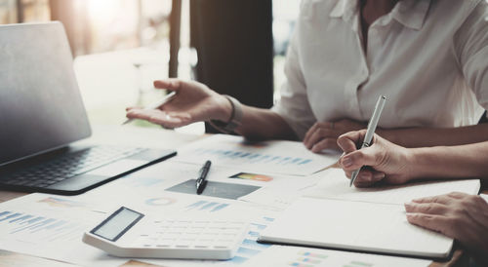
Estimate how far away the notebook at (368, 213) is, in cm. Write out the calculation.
Edges: (263, 229), (453, 245)
Physical size ≈ 30.1 cm
Size in pixels = √((453 − 263)² + (245 − 229)²) = 191 px
Focal length ≈ 550 px
Depth = focal length × physical size ÷ size in pixels = 550 × 30.1 ÷ 191 = 86.7 cm
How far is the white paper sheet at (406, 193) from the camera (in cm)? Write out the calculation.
Edges: (316, 182), (477, 194)
Physical size ≈ 30.1 cm
Size in pixels = √((477 − 316)² + (194 − 182)²) = 161 px
Depth = focal length × physical size ÷ size in pixels = 550 × 30.1 ÷ 161 = 102.8 cm
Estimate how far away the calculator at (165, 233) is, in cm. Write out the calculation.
Edges: (83, 233), (236, 252)
Physical size ≈ 22.6 cm
Size in pixels = √((236 − 83)² + (252 − 233)²) = 154 px
Depth = focal length × physical size ÷ size in pixels = 550 × 22.6 ÷ 154 = 80.7 cm
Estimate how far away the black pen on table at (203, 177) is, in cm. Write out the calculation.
Edges: (207, 160), (199, 194)
Physical size ≈ 7.4 cm
Size in pixels = √((207 − 199)² + (194 − 160)²) = 35 px
Depth = focal length × physical size ÷ size in pixels = 550 × 7.4 ÷ 35 = 116.3 cm
